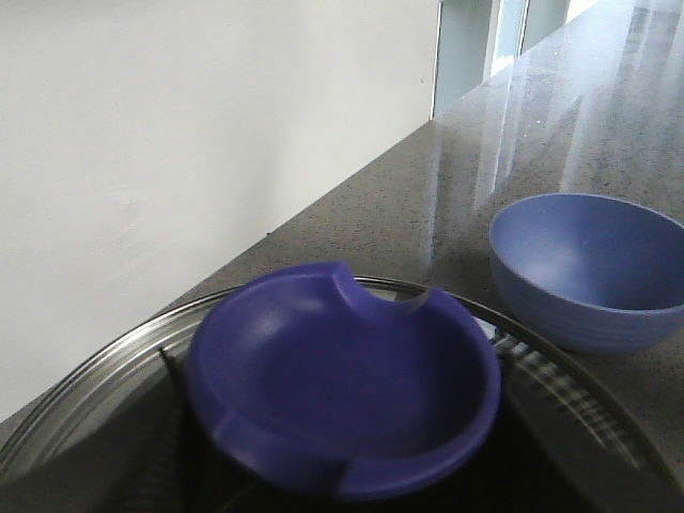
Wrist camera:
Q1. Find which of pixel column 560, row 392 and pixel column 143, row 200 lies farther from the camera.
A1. pixel column 143, row 200

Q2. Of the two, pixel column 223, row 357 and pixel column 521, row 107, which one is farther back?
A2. pixel column 521, row 107

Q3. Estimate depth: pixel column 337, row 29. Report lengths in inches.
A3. approx. 20.1 in

